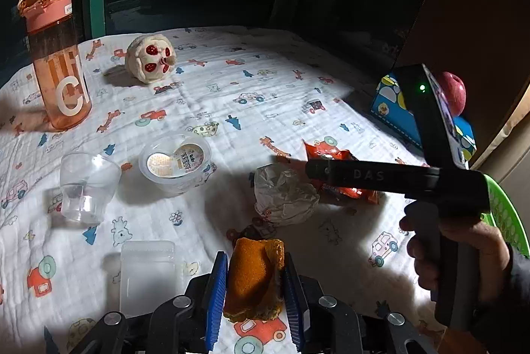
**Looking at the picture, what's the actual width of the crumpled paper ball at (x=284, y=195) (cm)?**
approx. 5.3cm

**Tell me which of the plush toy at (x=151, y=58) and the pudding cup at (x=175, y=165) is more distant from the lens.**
the plush toy

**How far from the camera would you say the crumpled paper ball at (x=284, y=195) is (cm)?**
approx. 17.2cm

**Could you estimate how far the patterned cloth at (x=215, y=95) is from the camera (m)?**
approx. 0.327m

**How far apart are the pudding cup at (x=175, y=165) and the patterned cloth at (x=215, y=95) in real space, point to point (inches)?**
approx. 6.8in

